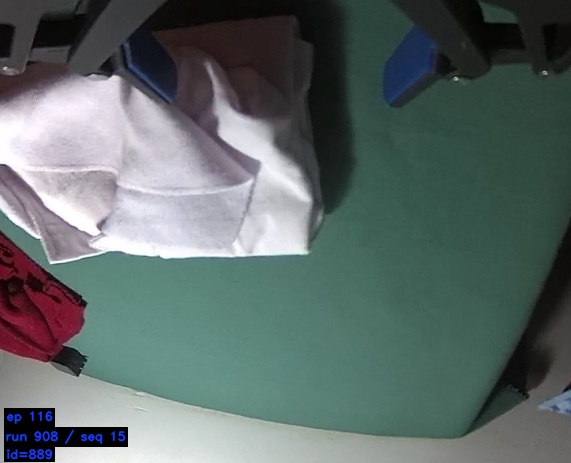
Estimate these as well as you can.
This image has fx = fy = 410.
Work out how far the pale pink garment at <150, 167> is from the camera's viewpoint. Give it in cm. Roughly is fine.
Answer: 19
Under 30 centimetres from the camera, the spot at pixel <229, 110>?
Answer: yes
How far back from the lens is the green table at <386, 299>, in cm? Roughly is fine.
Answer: 31
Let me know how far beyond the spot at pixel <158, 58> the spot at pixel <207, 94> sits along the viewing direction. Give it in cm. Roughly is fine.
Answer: 5
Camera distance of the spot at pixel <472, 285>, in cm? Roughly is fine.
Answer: 27
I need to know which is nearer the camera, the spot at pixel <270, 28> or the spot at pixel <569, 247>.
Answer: spot at pixel <270, 28>
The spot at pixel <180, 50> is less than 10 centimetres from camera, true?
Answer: no
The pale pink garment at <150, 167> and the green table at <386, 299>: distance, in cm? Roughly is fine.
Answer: 20
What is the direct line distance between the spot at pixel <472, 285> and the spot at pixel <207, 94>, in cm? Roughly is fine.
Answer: 22
